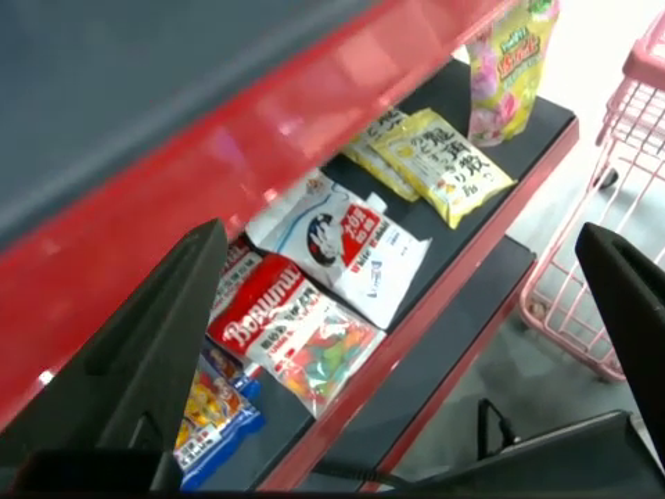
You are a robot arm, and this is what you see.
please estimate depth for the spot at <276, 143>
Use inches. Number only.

7.1

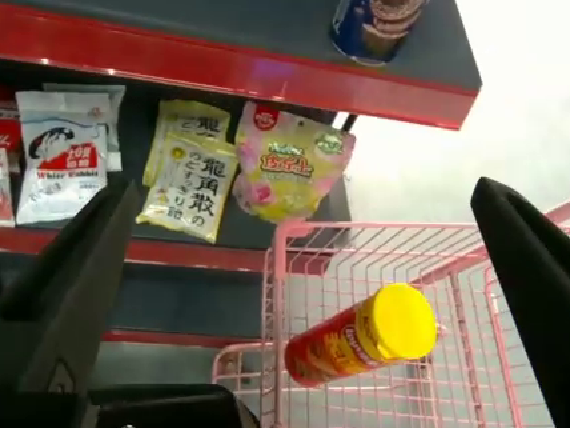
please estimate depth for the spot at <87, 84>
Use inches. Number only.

30.2

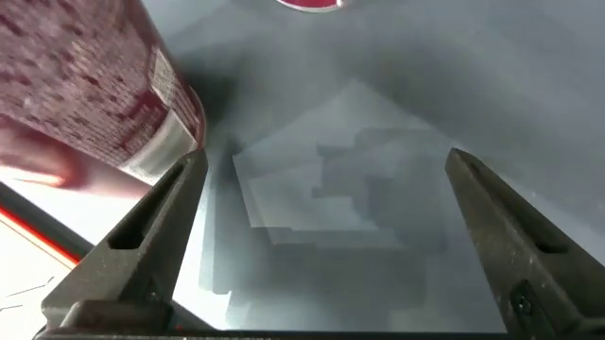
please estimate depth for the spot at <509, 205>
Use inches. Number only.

3.3

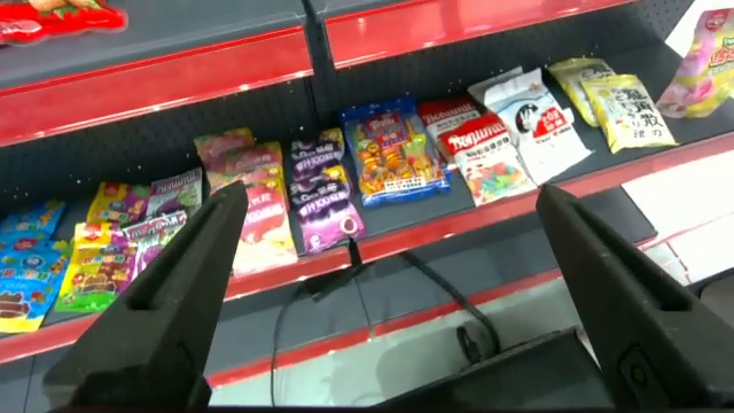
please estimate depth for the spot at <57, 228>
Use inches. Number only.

27.4

